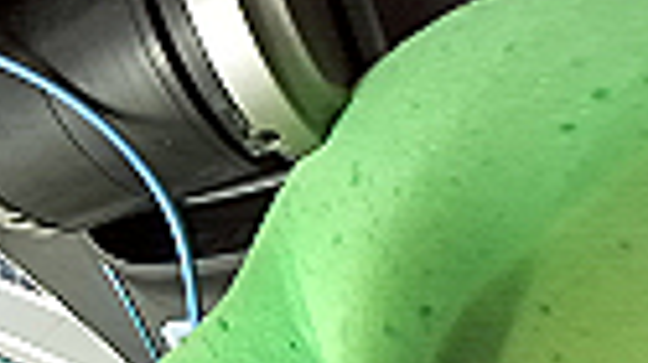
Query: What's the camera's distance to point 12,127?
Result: About 6.5in.
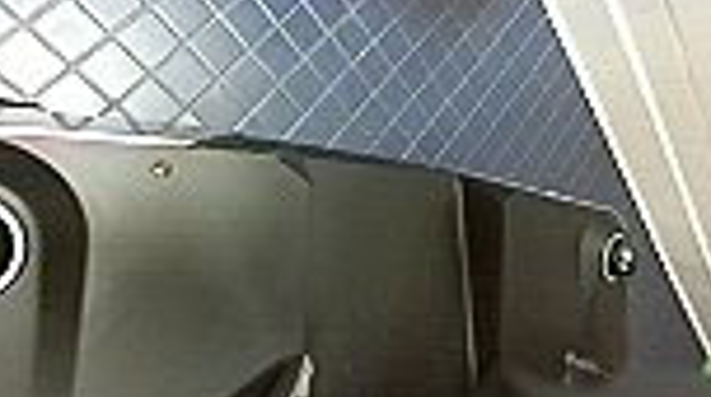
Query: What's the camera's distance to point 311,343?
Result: About 11.9in.
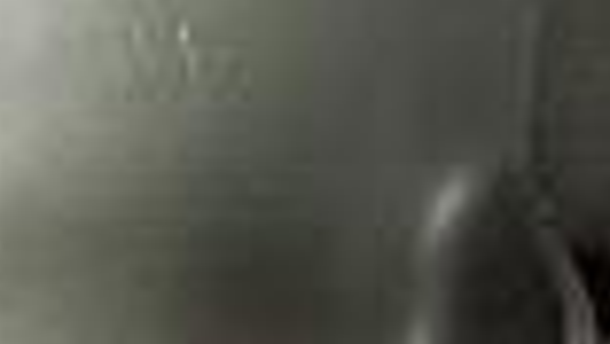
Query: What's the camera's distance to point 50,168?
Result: About 7.7in.
